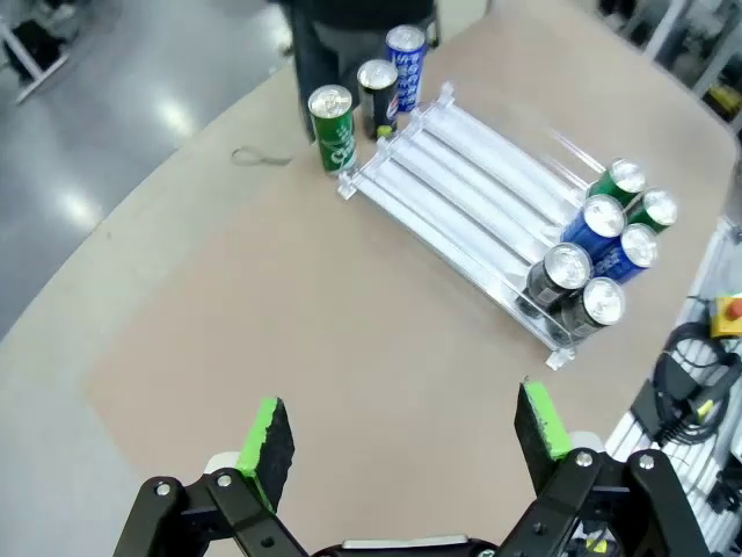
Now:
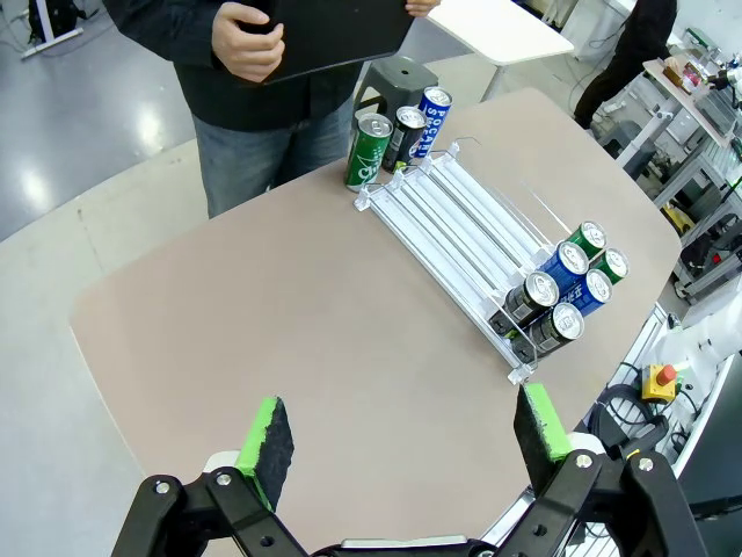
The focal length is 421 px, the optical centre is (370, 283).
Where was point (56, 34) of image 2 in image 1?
[43, 69]
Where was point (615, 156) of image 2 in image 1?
[645, 44]
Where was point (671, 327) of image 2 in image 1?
[737, 243]
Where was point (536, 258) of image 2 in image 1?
[565, 208]
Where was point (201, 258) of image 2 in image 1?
[188, 298]
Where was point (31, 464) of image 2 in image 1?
[121, 487]
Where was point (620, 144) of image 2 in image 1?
[650, 24]
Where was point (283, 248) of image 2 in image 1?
[268, 267]
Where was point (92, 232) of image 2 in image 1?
[127, 250]
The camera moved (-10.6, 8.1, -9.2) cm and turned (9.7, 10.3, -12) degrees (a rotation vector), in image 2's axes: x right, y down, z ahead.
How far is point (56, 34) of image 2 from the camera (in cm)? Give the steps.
In image 1: (43, 69)
Lens distortion: too large to triangulate
Estimated depth ≈ 190.8 cm
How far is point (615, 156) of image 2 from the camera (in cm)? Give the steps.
In image 1: (645, 44)
Lens distortion: too large to triangulate
Estimated depth ≈ 214.9 cm
